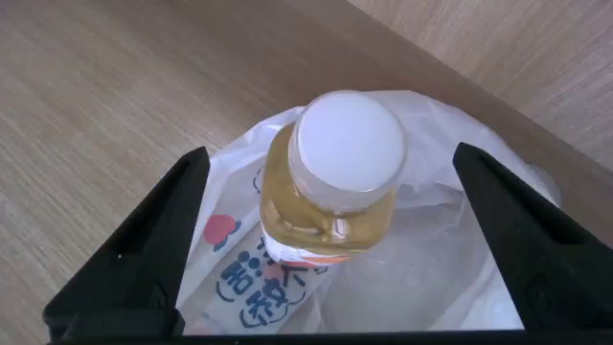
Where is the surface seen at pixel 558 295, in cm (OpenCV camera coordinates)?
(5.8, 2.9, 7.2)

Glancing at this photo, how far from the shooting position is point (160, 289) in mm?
80

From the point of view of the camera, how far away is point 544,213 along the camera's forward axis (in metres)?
0.08

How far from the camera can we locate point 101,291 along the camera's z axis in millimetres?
67

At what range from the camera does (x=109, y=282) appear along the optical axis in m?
0.07

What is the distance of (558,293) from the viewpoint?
7.2 centimetres

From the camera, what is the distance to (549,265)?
0.07 m

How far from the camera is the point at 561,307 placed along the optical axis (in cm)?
7.1

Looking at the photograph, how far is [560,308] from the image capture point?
7.1 centimetres

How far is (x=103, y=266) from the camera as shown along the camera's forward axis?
0.07m
